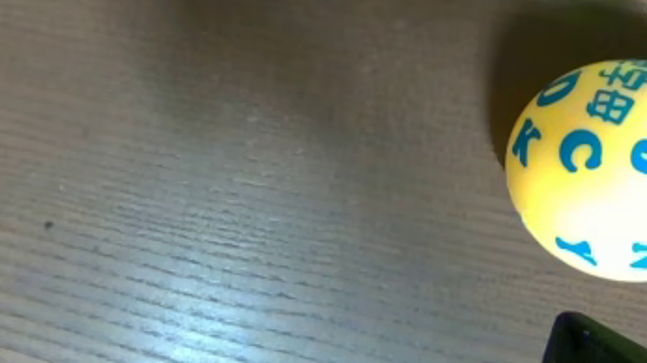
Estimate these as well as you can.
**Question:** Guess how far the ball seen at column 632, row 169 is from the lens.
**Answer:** Somewhere near 0.157 meters.

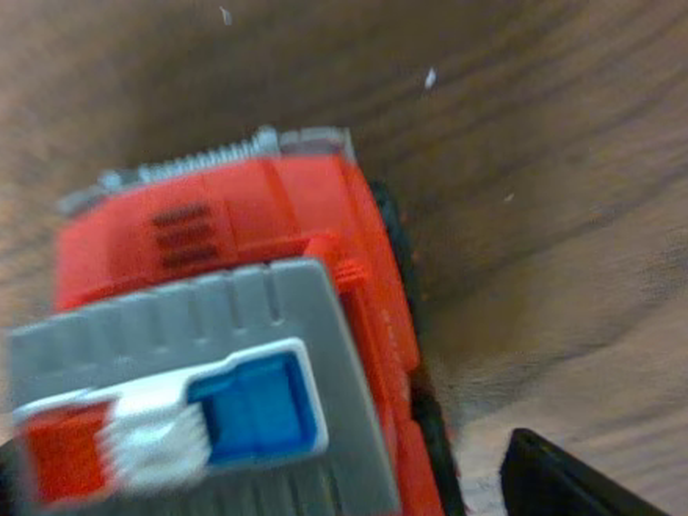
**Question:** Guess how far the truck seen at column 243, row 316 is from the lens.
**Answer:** Somewhere near 0.061 meters.

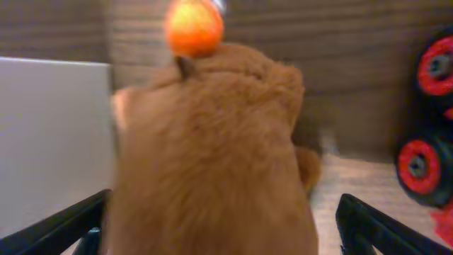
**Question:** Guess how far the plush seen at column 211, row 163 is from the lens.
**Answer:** Somewhere near 0.084 meters.

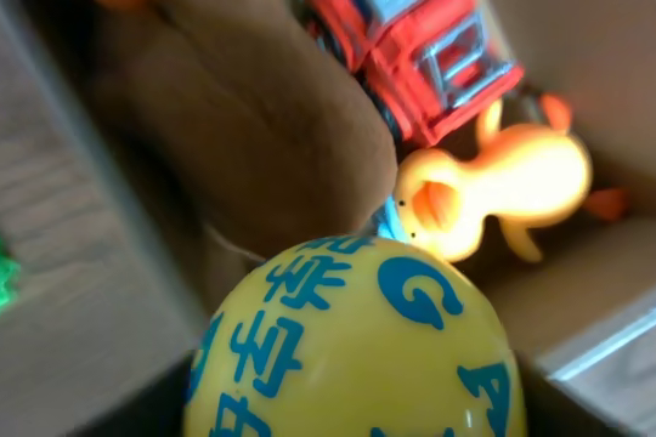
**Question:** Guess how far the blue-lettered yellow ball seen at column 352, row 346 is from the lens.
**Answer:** Somewhere near 0.060 meters.

